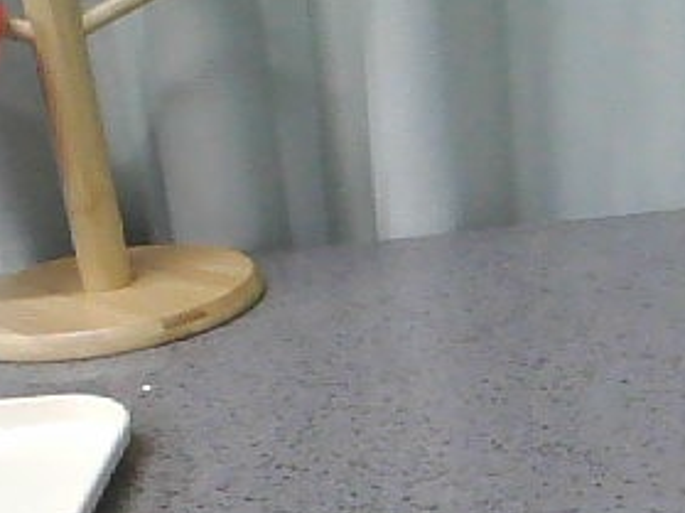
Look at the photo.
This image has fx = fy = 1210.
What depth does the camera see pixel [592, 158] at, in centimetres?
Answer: 66.4
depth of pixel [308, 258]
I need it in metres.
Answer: 0.647
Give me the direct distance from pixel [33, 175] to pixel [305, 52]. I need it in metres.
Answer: 0.167
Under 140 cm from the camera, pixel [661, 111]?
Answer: yep
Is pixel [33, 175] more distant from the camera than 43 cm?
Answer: yep
